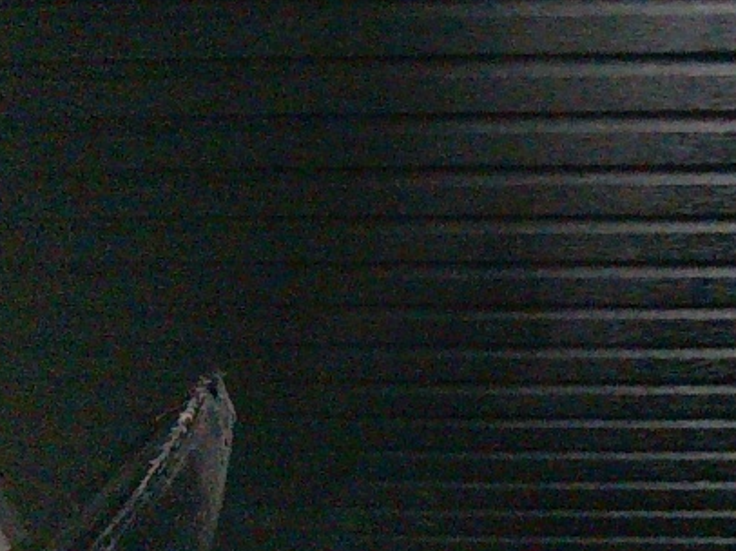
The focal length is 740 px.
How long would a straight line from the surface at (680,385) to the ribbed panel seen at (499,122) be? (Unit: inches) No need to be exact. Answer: ~6 in
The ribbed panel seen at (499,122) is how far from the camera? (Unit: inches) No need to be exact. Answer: It's roughly 11 in from the lens.
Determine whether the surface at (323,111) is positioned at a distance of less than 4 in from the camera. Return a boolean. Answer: False
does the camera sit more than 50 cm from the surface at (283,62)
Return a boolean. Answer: False
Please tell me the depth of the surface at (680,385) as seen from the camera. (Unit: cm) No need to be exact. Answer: I'd estimate 33 cm.
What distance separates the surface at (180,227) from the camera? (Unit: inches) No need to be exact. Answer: 14 in, roughly.
